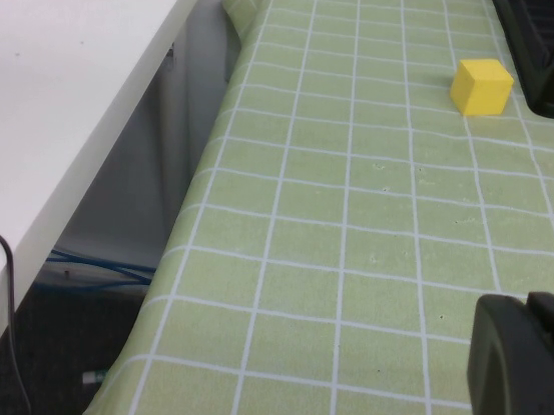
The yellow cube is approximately 52 millimetres in width.
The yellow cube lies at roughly 526 millimetres from the camera.
